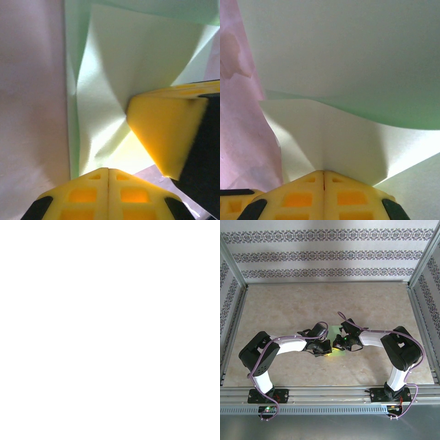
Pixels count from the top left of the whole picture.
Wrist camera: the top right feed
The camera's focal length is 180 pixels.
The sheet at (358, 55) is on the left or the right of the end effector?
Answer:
right
